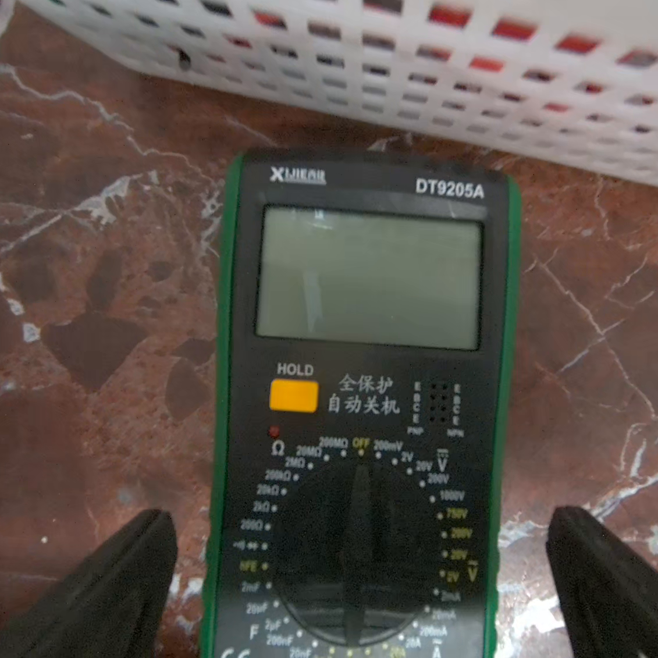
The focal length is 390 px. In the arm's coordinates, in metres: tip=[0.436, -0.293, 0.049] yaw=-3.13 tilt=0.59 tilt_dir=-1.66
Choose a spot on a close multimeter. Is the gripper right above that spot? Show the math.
Close multimeter: pixel (369, 249)
Where the gripper would land: (359, 517)
Error right in the image ≈ 0.003 m
Error up in the image ≈ 0.067 m
Image right, in the arm's axes = (cos(yaw), sin(yaw)) = (cos(-3.13), sin(-3.13)) = (-1.000, -0.012)
Image up, in the arm's axes = (-sin(yaw), cos(yaw)) = (0.012, -1.000)
Move = error right × image right + error up × image up = 0.003 × (-1.000, -0.012) + 0.067 × (0.012, -1.000) = (-0.002, -0.067) m
Target = tip + move = (0.436, -0.293) + (-0.002, -0.067) = (0.434, -0.360) m
Length of the move = √((-0.002)² + (-0.067)²) = 0.067 m
Lined up (within 0.02 m)? 0.067 ≥ 0.02, so no
